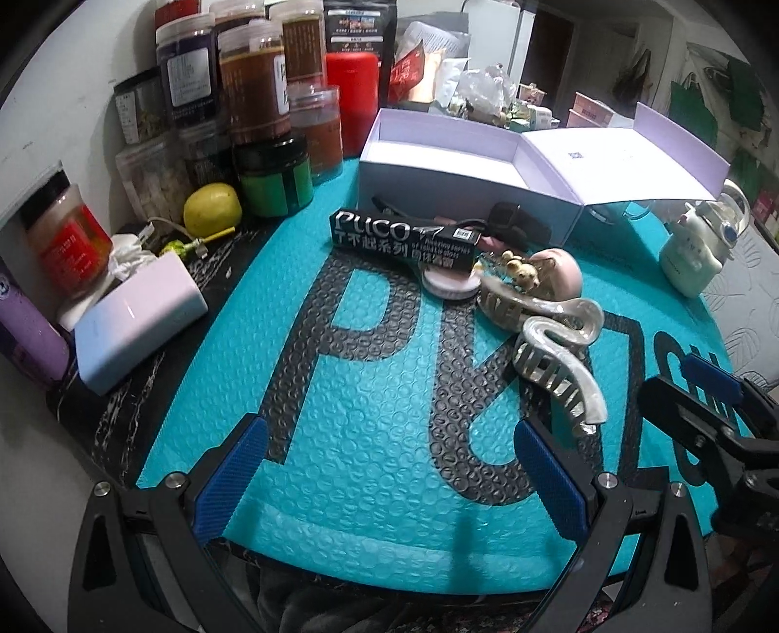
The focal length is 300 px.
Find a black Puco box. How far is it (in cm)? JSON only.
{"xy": [380, 233], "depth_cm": 21.8}
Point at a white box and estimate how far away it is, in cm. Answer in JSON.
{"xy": [412, 150], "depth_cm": 37.6}
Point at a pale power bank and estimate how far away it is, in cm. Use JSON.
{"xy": [160, 300], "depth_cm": 16.6}
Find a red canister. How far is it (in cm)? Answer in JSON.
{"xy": [363, 106], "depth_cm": 30.5}
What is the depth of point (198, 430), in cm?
14.4
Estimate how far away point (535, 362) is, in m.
0.165
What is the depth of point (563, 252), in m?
0.191
